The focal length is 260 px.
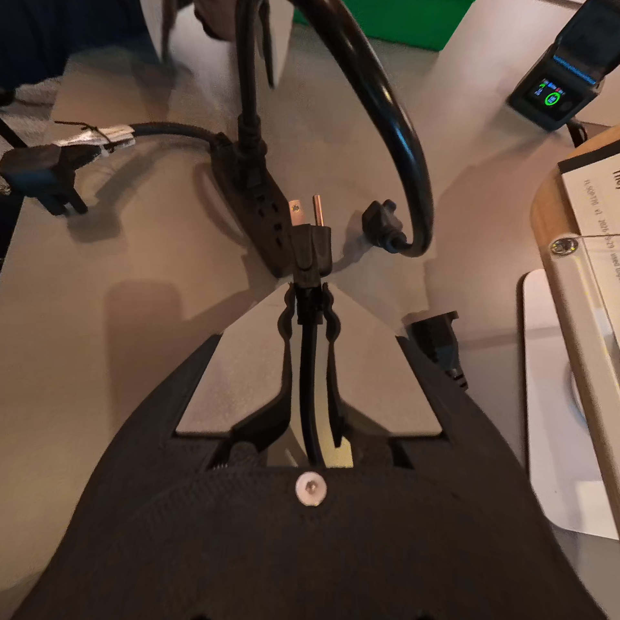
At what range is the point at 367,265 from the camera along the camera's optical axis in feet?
0.79

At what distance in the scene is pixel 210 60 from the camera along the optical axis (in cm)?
27.4

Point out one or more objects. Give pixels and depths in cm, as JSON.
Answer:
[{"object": "power strip", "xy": [258, 201], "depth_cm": 22.1}, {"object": "black plug", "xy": [310, 248], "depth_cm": 13.5}, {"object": "table", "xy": [134, 268], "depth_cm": 20.4}]

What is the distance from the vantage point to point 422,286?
24.4 centimetres

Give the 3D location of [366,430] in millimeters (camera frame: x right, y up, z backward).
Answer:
(15, -31, -66)

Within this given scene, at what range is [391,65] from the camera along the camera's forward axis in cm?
32.1

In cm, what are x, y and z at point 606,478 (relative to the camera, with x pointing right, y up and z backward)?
(15.7, -8.9, -13.7)

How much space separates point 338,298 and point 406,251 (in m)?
0.07

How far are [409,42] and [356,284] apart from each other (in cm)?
34.6

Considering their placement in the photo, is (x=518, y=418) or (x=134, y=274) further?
(x=518, y=418)

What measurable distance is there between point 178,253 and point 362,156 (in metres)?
0.21

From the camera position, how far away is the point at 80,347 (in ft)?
0.60

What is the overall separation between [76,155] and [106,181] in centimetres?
3.3

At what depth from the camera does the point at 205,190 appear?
23.2cm

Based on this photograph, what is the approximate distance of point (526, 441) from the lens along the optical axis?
0.22 m

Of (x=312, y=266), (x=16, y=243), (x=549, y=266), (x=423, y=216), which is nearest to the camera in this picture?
(x=423, y=216)

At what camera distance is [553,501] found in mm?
206

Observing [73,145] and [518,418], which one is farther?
[518,418]
